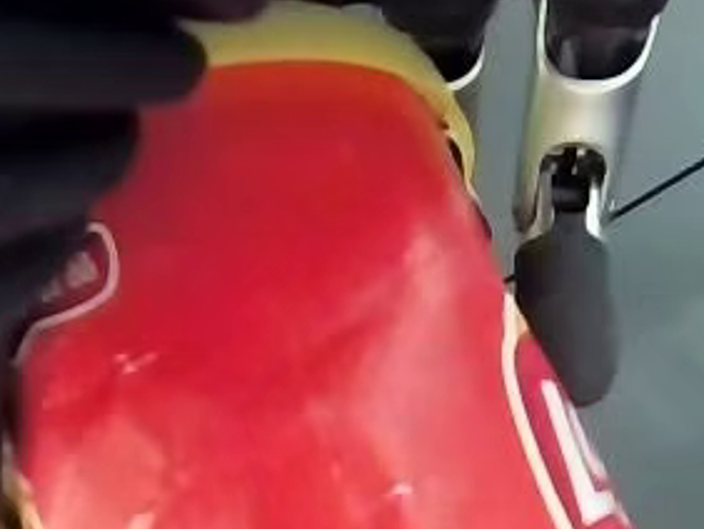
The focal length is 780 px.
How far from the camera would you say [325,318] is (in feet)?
0.28

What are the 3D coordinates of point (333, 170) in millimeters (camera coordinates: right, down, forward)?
(-2, -11, 93)

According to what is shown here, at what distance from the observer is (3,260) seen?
0.07 metres

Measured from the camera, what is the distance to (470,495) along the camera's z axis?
79 millimetres

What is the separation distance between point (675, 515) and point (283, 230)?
22.9 cm

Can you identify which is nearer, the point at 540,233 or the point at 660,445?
the point at 540,233

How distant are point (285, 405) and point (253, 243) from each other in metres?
0.02

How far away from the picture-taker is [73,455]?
8.3 centimetres

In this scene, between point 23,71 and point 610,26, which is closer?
point 23,71

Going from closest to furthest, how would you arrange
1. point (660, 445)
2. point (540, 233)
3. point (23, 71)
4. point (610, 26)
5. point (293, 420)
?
point (23, 71) < point (293, 420) < point (610, 26) < point (540, 233) < point (660, 445)

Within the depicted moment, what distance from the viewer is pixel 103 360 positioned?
0.280 feet

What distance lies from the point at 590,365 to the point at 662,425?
0.531ft

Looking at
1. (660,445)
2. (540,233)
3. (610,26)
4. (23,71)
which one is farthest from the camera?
(660,445)

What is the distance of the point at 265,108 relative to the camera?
95mm

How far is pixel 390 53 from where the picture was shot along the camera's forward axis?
0.10 metres

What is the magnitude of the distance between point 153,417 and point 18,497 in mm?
18

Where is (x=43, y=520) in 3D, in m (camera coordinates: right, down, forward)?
(-0.033, 0.027, 0.082)

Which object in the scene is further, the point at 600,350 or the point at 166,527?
the point at 600,350

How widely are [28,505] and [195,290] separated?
0.095ft

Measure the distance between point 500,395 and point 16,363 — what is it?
53 millimetres

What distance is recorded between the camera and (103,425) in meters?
0.08

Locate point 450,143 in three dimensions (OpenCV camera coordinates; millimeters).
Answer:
(13, -16, 105)

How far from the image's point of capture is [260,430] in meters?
0.08
